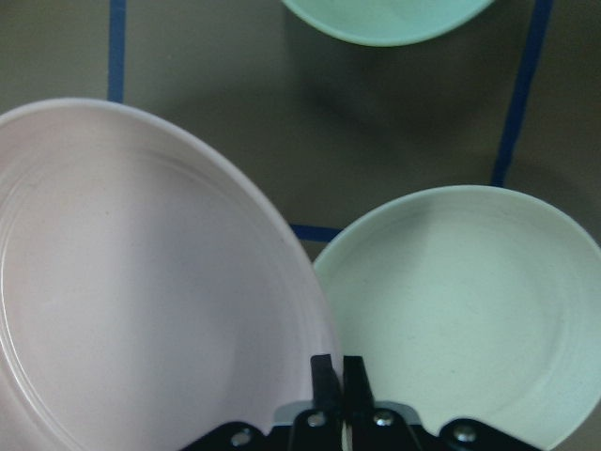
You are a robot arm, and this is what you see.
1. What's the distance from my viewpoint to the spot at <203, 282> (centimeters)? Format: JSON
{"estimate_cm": 20.0}
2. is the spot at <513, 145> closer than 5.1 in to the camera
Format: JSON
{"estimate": false}
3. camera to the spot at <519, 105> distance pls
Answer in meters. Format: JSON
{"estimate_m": 0.250}
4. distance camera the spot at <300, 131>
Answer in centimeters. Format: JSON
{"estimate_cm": 26.4}
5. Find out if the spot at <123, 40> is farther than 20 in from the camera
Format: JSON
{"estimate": false}
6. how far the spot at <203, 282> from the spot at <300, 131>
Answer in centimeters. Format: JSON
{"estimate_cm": 11.4}
